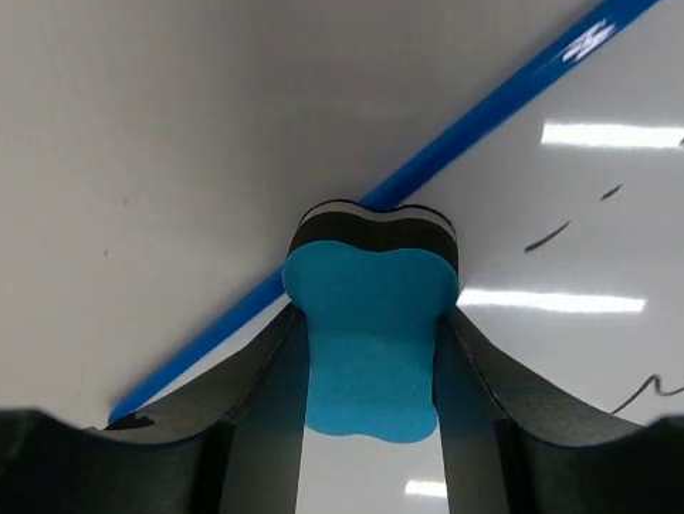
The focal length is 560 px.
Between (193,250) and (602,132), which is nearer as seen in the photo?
(602,132)

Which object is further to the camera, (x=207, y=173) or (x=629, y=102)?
(x=207, y=173)

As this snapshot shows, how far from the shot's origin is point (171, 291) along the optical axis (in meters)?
0.171

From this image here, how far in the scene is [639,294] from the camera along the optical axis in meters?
0.137

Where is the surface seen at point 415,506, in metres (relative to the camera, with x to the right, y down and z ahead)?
(0.029, 0.099, 0.220)

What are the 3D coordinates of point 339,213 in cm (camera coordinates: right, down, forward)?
(0.0, -1.0, 13.2)

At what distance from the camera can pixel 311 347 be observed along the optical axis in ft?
0.467

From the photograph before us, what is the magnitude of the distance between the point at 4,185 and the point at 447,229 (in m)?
0.122

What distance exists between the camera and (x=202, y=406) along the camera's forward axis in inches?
3.16

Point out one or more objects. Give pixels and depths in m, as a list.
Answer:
- eraser (371, 330): 0.137 m
- whiteboard (660, 237): 0.126 m

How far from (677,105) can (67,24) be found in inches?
5.19

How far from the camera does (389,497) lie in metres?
0.220

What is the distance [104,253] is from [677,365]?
16.7cm

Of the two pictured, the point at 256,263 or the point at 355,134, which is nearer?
the point at 355,134

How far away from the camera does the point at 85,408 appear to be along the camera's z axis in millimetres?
220

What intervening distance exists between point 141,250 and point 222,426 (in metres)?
0.105

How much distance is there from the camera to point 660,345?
0.480 feet

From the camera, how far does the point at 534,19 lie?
0.341 ft
